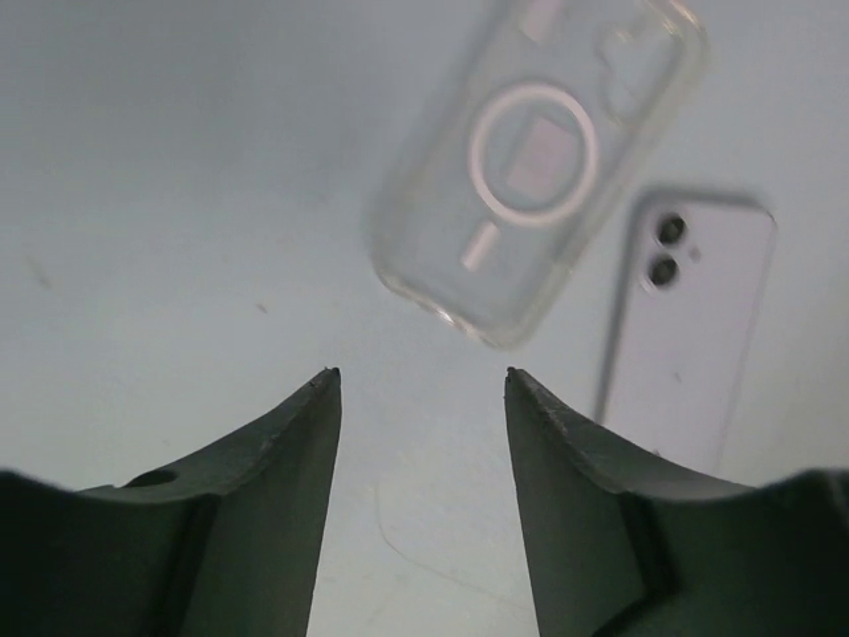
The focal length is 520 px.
**Question:** Align with the phone case at [511, 171]: left or right?
**Answer:** Right.

**Question:** How far does the hand need to go straight ahead to be even with the phone case at [511, 171] in centimetres?
**Answer:** Approximately 9.7 centimeters.

**Question:** Would a move to the left bring the gripper in line with the white phone at [699, 248]? Reply YES or NO.
**Answer:** NO.

